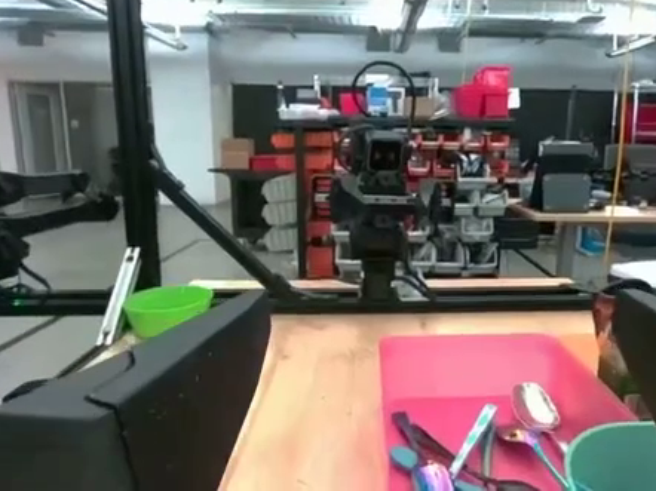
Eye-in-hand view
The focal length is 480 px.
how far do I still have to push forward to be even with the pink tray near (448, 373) Roughly 12.9 inches ahead of the tips.
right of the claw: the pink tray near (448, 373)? Yes.
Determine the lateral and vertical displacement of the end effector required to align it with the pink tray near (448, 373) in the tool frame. It's 1.8 inches to the right and 10.5 inches down.
